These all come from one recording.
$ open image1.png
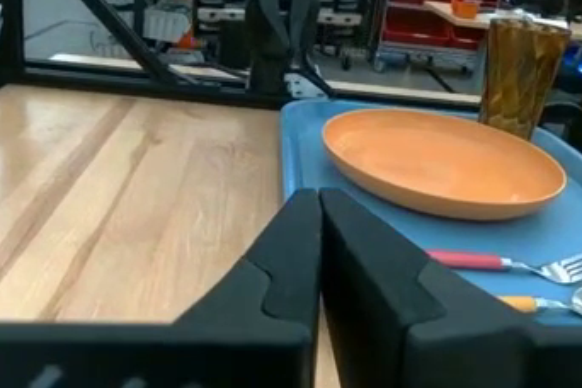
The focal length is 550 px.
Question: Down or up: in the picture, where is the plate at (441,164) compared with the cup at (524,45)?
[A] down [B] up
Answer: [A] down

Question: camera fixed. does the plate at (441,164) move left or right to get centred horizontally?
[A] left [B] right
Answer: [A] left

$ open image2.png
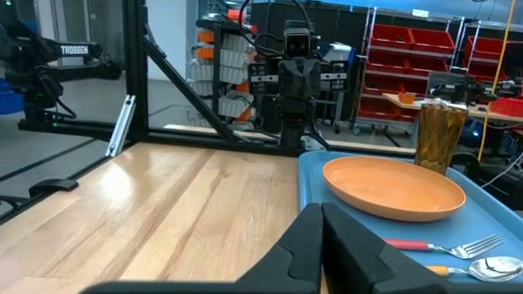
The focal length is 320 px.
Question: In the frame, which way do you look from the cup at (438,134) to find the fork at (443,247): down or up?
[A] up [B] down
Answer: [B] down

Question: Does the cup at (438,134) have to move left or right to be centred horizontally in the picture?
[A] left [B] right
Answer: [A] left

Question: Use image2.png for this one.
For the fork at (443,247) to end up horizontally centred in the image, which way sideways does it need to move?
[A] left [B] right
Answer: [A] left

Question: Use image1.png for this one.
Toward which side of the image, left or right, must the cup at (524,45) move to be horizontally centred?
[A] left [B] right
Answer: [A] left

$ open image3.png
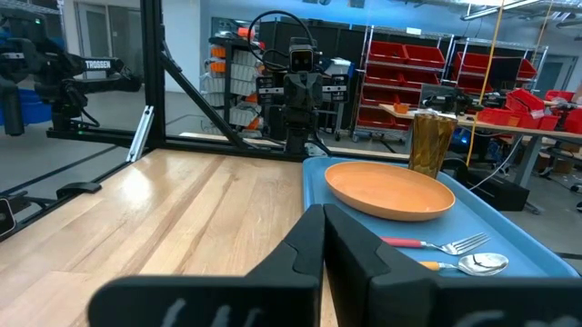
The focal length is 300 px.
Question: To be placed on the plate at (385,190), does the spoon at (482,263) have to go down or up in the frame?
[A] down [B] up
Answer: [B] up

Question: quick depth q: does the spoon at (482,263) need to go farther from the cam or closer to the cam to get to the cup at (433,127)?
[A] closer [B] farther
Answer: [B] farther

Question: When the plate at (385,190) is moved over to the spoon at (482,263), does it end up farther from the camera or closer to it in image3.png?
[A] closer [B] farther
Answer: [A] closer

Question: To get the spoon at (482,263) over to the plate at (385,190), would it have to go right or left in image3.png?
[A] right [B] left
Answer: [B] left

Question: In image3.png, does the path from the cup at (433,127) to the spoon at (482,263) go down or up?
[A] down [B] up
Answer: [A] down

